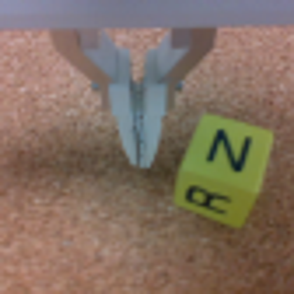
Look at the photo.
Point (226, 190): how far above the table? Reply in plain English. It's 30 mm up.
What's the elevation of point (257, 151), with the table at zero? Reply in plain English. It's 34 mm up.
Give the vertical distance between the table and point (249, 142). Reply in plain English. Its height is 35 mm.
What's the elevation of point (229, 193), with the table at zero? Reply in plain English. It's 28 mm up.
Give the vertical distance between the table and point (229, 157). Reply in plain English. Its height is 34 mm.
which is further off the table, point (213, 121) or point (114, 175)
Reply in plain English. It's point (213, 121).
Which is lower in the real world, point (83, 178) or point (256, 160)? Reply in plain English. Point (83, 178) is lower.
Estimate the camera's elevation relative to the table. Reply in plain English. It's 164 mm up.
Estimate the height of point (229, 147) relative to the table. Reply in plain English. It's 35 mm up.
